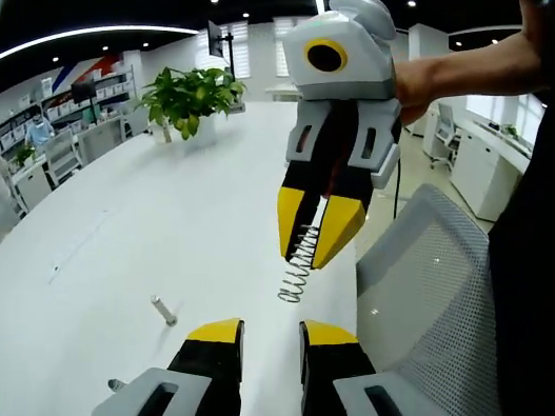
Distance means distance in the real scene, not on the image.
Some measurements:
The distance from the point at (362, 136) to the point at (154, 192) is 55.3 centimeters.
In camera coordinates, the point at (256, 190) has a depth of 51.9 centimeters.
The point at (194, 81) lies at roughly 62.3 centimeters from the camera.
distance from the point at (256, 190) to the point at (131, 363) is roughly 43.2 centimeters
